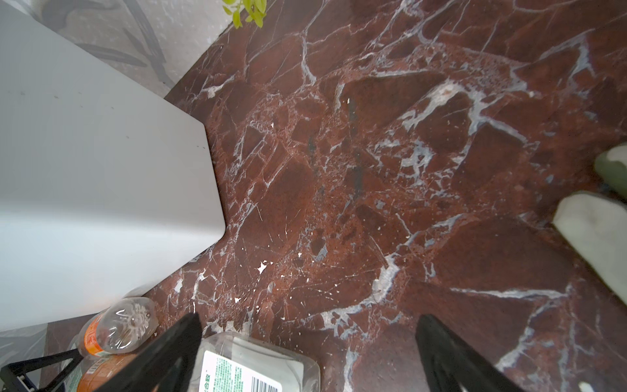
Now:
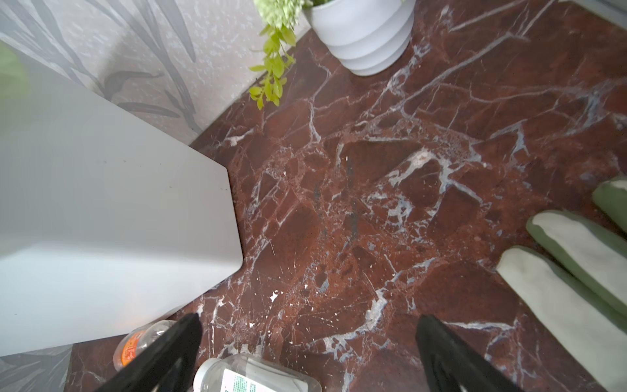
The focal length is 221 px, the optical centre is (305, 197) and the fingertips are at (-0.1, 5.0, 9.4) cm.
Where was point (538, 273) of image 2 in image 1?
[615, 224]
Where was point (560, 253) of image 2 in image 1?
out of view
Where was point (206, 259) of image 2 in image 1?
[183, 227]
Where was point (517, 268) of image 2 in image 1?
[585, 218]
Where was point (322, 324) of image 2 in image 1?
[319, 297]
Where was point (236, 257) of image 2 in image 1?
[218, 225]
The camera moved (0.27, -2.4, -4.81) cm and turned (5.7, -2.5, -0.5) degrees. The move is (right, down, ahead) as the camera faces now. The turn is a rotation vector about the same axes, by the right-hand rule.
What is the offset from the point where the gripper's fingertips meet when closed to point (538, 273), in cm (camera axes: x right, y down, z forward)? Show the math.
Match in image 1: (615, 224)
Lens distortion: small
Without the rotation = (615, 224) rotated by (-5.7, 2.5, 0.5) degrees = (652, 252)
Shift in x = 652 - 538 = 114 px
Pixels from centre = 652 - 305 = 347 px
Depth = (focal length * move right - pixels from centre * move ahead) / shift = (221 * 0.27 - 347 * (-4.81)) / 114 = (59.67 - (-1669.07)) / 114 = 1728.74 / 114 = 15.2 cm
Right of the camera: about 16.1 cm
Down from the camera: about 4.9 cm
Offset = (right, down, depth) - fingertips = (16.1, 4.9, 15.2) - (-0.1, 5.0, 9.4) = (16.2, -0.1, 5.8) cm
Would closing now pinch that exact spot? no
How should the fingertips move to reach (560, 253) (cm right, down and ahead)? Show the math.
Match in image 1: out of view, so can't triangulate
Depth by eye: about 15.2 cm
Right of the camera: about 17.6 cm
Down from the camera: about 3.6 cm
Offset = (right, down, depth) - fingertips = (17.6, 3.6, 15.2) - (-0.1, 5.0, 9.4) = (17.7, -1.4, 5.8) cm
Would closing now pinch that exact spot? no
